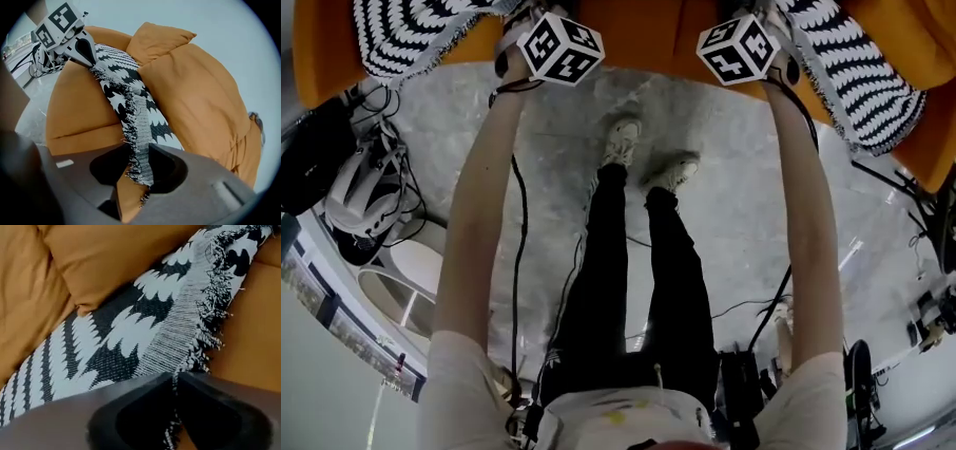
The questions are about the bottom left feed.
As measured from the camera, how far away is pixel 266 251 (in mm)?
136

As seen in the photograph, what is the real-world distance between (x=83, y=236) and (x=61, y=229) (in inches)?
2.02

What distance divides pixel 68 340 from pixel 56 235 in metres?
0.188

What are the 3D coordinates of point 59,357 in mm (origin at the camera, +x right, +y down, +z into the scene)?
(-132, 37, 245)

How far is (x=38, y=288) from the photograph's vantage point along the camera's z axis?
0.882 feet

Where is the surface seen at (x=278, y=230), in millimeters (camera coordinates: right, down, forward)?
(208, -155, 126)

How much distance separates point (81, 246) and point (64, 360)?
0.599 feet

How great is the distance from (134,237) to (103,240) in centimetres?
5.0

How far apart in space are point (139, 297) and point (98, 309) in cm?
8.7

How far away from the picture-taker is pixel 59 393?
7.87 inches

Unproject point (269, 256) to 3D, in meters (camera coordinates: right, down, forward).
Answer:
(0.174, -0.104, 0.133)

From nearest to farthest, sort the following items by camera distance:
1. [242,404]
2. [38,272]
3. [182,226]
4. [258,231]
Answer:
[242,404], [258,231], [182,226], [38,272]

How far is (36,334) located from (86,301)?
159 mm

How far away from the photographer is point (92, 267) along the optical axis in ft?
0.739

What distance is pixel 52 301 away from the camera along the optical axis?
0.293 m

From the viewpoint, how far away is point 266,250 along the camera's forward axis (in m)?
0.136

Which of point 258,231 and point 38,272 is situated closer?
point 258,231

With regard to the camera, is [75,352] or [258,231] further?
[75,352]

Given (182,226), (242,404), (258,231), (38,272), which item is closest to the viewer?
(242,404)

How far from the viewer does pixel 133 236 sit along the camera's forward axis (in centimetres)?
20.4

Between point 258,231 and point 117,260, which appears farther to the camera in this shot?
point 117,260

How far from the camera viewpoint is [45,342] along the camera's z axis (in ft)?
1.063

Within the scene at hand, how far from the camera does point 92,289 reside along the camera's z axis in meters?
0.242
